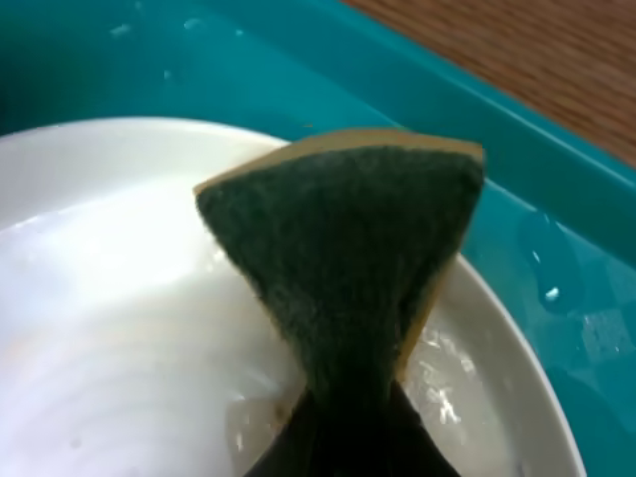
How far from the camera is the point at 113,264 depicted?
115mm

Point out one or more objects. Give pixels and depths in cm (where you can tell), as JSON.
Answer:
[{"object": "plate", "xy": [89, 292], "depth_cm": 11.4}, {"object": "green-and-yellow sponge", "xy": [349, 227]}]

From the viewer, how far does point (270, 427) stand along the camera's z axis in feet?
0.34

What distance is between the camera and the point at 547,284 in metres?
0.11

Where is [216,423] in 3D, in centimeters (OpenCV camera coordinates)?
(-2.4, 4.5, 10.6)

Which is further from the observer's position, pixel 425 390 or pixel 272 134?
pixel 272 134

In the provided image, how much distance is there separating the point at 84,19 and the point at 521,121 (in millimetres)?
135

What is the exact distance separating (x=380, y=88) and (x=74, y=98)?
9.1 centimetres

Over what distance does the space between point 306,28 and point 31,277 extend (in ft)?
0.33

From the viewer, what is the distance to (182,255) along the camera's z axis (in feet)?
0.38

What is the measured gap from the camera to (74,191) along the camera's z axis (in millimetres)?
115

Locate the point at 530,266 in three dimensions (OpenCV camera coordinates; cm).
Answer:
(5.8, 0.8, 11.3)

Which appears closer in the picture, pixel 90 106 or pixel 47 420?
pixel 47 420

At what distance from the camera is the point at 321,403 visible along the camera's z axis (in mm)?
79

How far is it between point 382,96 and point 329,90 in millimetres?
16

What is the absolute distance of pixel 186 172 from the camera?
115 millimetres

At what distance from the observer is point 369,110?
12.7 cm
